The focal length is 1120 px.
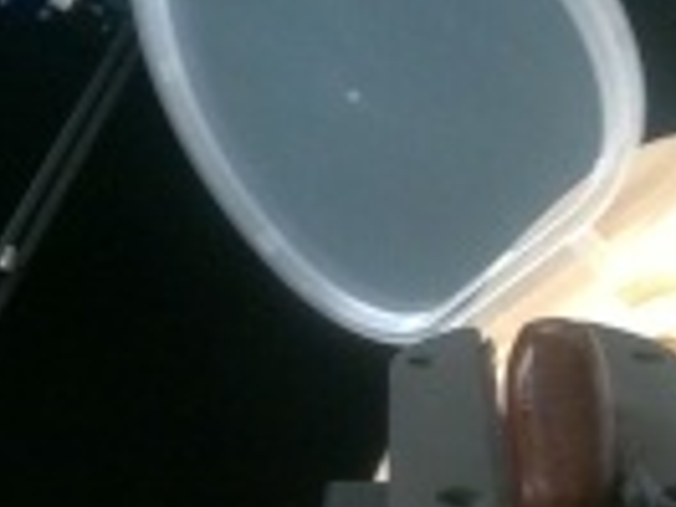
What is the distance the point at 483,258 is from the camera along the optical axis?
0.916ft

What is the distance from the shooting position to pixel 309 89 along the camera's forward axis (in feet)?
0.942

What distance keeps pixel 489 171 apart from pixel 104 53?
1.247 metres

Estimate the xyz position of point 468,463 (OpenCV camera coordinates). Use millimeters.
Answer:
(10, 16, 83)

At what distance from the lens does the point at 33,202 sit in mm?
1327

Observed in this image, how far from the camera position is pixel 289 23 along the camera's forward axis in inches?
10.85

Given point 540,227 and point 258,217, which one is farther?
point 258,217

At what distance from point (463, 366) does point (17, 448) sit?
1.182 metres

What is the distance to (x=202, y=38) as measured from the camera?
0.997 feet

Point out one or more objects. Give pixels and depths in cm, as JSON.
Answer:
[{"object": "spoon handle", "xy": [555, 422], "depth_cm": 9.0}]

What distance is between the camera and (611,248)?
0.772ft

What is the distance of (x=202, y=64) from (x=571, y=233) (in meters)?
0.117

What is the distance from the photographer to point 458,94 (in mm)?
248

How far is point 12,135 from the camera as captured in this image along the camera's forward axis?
1.365 meters

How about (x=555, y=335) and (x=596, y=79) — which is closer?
(x=555, y=335)

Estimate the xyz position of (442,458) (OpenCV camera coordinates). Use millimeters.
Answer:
(8, 16, 84)

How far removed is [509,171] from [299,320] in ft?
3.757
